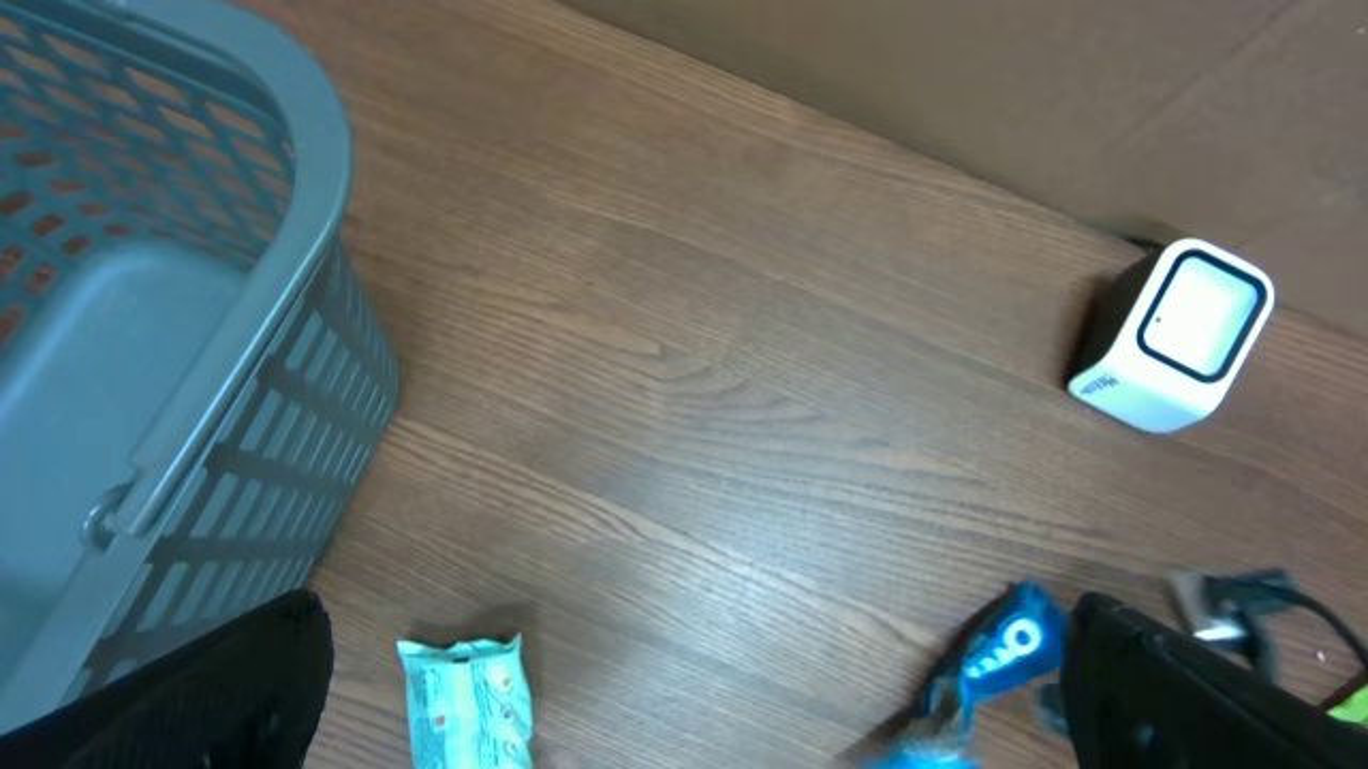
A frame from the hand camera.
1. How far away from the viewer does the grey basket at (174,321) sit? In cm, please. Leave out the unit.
47.2
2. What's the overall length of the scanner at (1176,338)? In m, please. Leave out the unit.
0.141
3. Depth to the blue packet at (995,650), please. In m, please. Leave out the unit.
0.461
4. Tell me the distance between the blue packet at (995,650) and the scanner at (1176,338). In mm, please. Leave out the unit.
263
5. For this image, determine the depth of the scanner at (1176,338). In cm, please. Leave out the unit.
50.1
